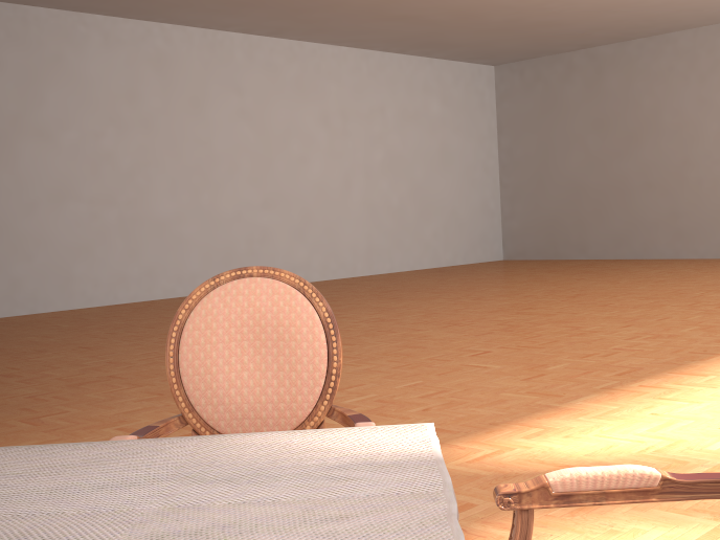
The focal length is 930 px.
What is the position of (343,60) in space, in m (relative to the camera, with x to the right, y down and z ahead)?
(-0.28, -3.63, 16.05)

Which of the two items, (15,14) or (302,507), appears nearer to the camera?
(302,507)

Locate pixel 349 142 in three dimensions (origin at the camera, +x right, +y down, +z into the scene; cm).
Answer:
(-19, -221, 1614)

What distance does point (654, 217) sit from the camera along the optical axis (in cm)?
1662

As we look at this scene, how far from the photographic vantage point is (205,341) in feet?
6.64

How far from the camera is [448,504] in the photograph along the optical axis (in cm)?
111

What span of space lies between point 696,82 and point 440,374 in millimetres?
11908

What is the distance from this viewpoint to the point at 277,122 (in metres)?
15.1

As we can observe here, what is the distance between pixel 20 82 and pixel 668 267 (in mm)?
9791

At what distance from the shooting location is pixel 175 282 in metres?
13.7

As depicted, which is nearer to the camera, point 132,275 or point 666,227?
point 132,275

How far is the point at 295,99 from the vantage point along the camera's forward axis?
50.2ft

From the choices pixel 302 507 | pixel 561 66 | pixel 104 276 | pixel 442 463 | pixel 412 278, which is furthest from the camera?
pixel 561 66

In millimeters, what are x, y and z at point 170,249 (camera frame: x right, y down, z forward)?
(-2770, -299, 13672)

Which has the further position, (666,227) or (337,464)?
(666,227)

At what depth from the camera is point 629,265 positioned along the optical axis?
15.4 meters

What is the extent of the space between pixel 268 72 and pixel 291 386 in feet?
44.0

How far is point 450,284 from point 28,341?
627cm

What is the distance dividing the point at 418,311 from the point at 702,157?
8.37m

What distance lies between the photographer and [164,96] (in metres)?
13.6

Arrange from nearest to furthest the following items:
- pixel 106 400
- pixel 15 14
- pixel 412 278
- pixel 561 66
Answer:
pixel 106 400, pixel 15 14, pixel 412 278, pixel 561 66

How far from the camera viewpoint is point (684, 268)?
1399 cm

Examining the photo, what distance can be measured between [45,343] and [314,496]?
822 cm
